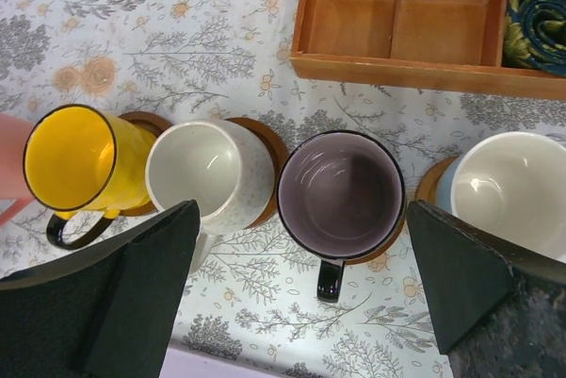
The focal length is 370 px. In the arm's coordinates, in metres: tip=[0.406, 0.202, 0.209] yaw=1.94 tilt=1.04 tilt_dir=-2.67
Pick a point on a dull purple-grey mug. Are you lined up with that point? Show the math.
Dull purple-grey mug: at (340, 196)
Where the gripper would land if lowered straight down: (342, 217)
Gap right in the picture ≈ -0.002 m
Gap up in the picture ≈ 0.019 m
Picture right, in the arm's axes = (cos(yaw), sin(yaw)) = (cos(1.94), sin(1.94)) = (-0.361, 0.933)
Picture up, in the arm's axes = (-sin(yaw), cos(yaw)) = (-0.933, -0.361)
Move = gap right * picture right + gap up * picture up = -0.002 * (-0.361, 0.933) + 0.019 * (-0.933, -0.361) = (-0.017, -0.009) m
Target = tip + move = (0.406, 0.202) + (-0.017, -0.009) = (0.389, 0.193) m
Distance to move = sqrt((-0.017)^2 + (-0.009)^2) = 0.019 m
Lined up (within 0.02 m)? 0.019 < 0.02, so yes
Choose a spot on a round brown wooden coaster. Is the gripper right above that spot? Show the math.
Round brown wooden coaster: at (277, 149)
Where the gripper would land if lowered straight down: (342, 217)
Gap right in the picture ≈ -0.061 m
Gap up in the picture ≈ 0.064 m
Picture right, in the arm's axes = (cos(yaw), sin(yaw)) = (cos(1.94), sin(1.94)) = (-0.361, 0.933)
Picture up, in the arm's axes = (-sin(yaw), cos(yaw)) = (-0.933, -0.361)
Move = gap right * picture right + gap up * picture up = -0.061 * (-0.361, 0.933) + 0.064 * (-0.933, -0.361) = (-0.038, -0.080) m
Target = tip + move = (0.406, 0.202) + (-0.038, -0.080) = (0.368, 0.122) m
Distance to move = sqrt((-0.038)^2 + (-0.080)^2) = 0.089 m
Lined up (within 0.02 m)? 0.089 >= 0.02, so no
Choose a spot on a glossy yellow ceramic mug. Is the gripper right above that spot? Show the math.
Glossy yellow ceramic mug: at (85, 158)
Where the gripper would land if lowered straight down: (342, 217)
Gap right in the picture ≈ -0.243 m
Gap up in the picture ≈ 0.056 m
Picture right, in the arm's axes = (cos(yaw), sin(yaw)) = (cos(1.94), sin(1.94)) = (-0.361, 0.933)
Picture up, in the arm's axes = (-sin(yaw), cos(yaw)) = (-0.933, -0.361)
Move = gap right * picture right + gap up * picture up = -0.243 * (-0.361, 0.933) + 0.056 * (-0.933, -0.361) = (0.035, -0.247) m
Target = tip + move = (0.406, 0.202) + (0.035, -0.247) = (0.441, -0.045) m
Distance to move = sqrt(0.035^2 + (-0.247)^2) = 0.249 m
Lined up (within 0.02 m)? 0.249 >= 0.02, so no
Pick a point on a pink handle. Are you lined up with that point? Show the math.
Pink handle: at (20, 204)
Where the gripper would land if lowered straight down: (342, 217)
Gap right in the picture ≈ -0.338 m
Gap up in the picture ≈ 0.014 m
Picture right, in the arm's axes = (cos(yaw), sin(yaw)) = (cos(1.94), sin(1.94)) = (-0.361, 0.933)
Picture up, in the arm's axes = (-sin(yaw), cos(yaw)) = (-0.933, -0.361)
Move = gap right * picture right + gap up * picture up = -0.338 * (-0.361, 0.933) + 0.014 * (-0.933, -0.361) = (0.109, -0.320) m
Target = tip + move = (0.406, 0.202) + (0.109, -0.320) = (0.515, -0.118) m
Distance to move = sqrt(0.109^2 + (-0.320)^2) = 0.338 m
Lined up (within 0.02 m)? 0.338 >= 0.02, so no
